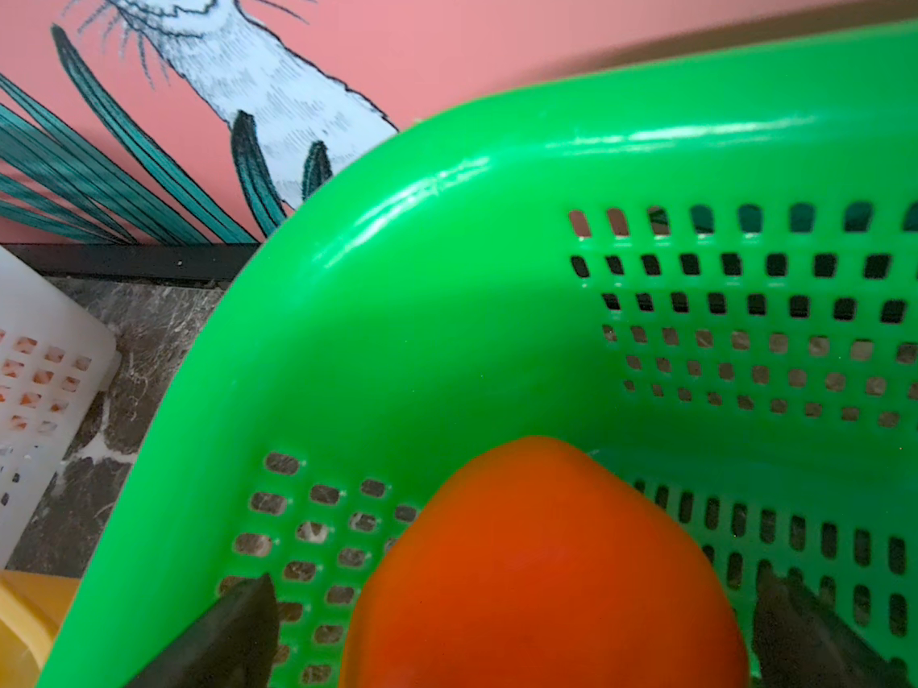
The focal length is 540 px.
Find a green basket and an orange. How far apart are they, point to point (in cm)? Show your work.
Green basket: at (885, 283), depth: about 8.9 cm
Orange: at (546, 642), depth: about 7.9 cm
Offset across the image: about 7.5 cm
Depth offset = 8.9 - 7.9 = 1.0 cm
Straight-line distance = sqrt(offset across the image^2 + depth offset^2) = sqrt(7.5^2 + 1.0^2) = 7.6 cm
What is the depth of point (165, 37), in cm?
18.3
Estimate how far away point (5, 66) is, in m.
0.221
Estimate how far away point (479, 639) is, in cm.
8.1
